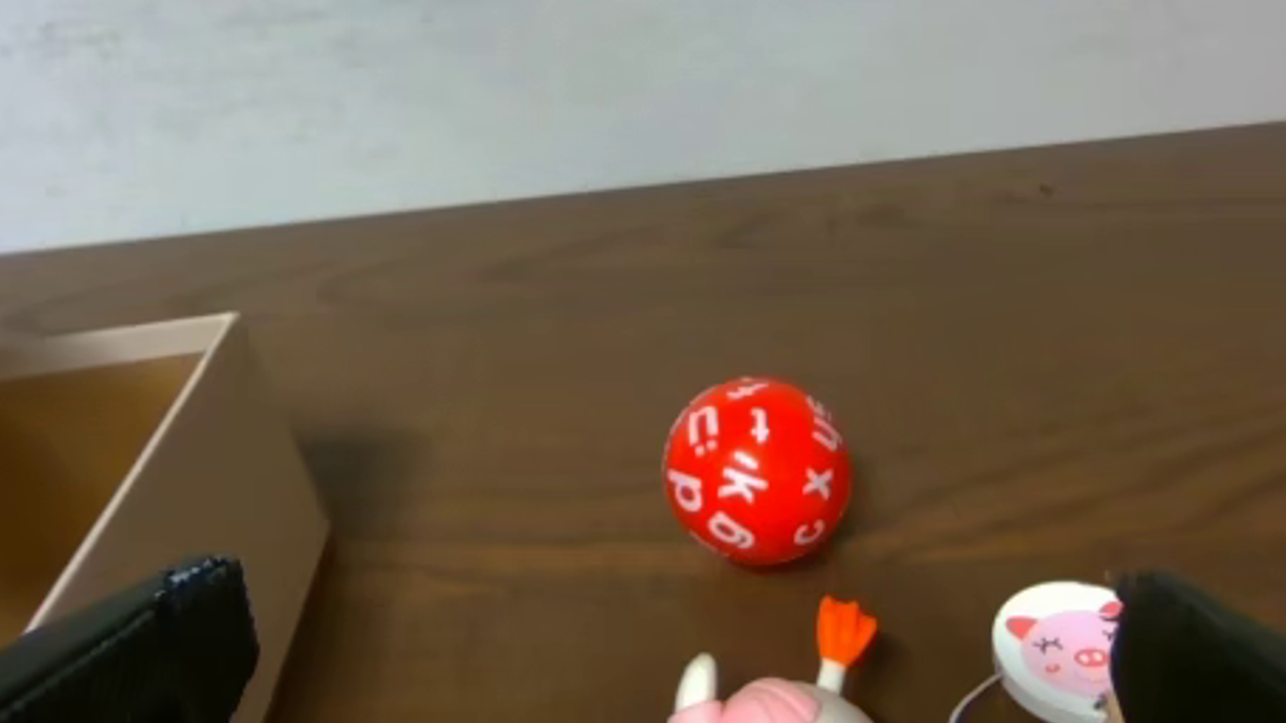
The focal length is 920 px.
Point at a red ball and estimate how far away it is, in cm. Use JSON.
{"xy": [756, 458], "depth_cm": 28.3}
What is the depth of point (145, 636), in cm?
7.9
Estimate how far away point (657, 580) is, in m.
0.320
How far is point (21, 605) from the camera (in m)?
0.346
